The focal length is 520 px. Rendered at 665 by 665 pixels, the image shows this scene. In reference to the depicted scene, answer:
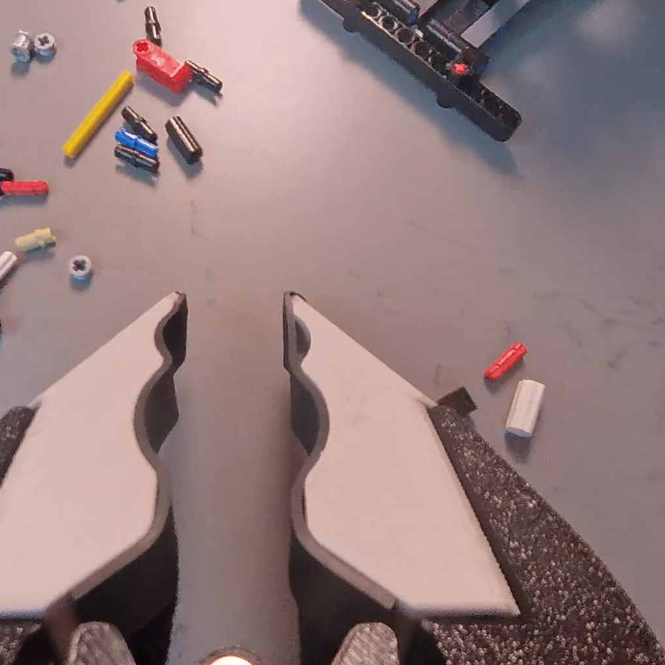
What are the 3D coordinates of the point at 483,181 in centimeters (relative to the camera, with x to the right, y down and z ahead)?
(5.0, -5.2, 20.0)

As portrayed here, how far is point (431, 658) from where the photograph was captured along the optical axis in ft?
0.209

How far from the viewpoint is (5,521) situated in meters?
0.065

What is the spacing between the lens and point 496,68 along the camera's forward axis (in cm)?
21.7

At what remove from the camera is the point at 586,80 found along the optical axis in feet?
0.724

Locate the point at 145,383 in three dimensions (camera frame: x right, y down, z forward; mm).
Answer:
(-37, 10, 95)

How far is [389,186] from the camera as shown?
7.64 inches

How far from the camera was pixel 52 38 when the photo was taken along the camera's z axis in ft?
0.618

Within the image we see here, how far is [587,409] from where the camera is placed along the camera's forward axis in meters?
0.178

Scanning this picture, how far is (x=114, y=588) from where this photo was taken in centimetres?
6.1

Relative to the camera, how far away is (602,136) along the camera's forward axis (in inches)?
8.40
